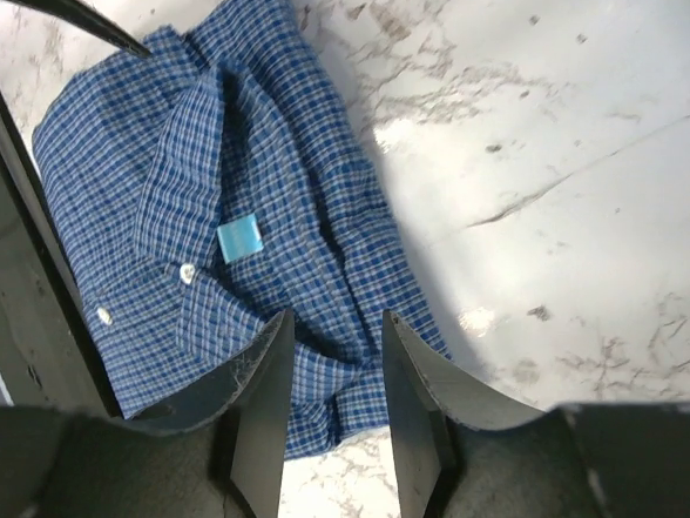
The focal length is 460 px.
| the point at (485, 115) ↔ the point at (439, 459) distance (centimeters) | 19.9 |
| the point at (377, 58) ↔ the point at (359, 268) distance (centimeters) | 11.3 |
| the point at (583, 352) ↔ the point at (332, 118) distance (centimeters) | 16.9 |
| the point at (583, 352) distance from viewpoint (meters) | 0.223 |
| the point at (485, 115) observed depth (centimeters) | 22.6 |
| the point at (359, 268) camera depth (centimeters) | 22.8 |
